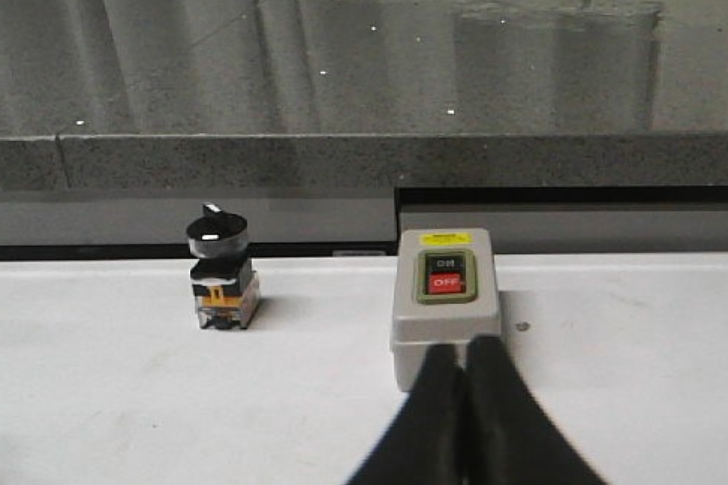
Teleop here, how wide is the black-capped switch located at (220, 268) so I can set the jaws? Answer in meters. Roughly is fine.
0.04 m, roughly.
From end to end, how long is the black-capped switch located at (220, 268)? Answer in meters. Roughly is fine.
Best guess, 0.08 m.
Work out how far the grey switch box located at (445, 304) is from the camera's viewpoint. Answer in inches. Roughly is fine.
Looks like 16 in.
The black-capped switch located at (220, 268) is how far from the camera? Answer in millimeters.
Close to 446 mm.
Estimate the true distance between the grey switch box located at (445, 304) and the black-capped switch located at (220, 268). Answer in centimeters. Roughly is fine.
14 cm
